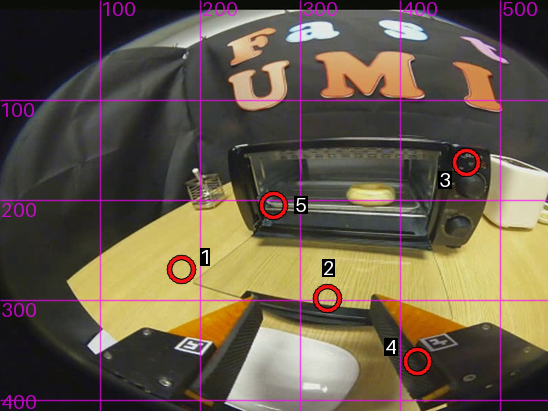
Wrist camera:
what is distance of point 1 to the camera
35.9 centimeters or so.
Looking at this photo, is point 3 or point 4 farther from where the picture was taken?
Point 3 is the farther one.
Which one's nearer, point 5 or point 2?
Point 2 is nearer.
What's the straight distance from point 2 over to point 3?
Around 26.9 centimeters.
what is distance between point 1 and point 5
That's roughly 22.2 centimeters.
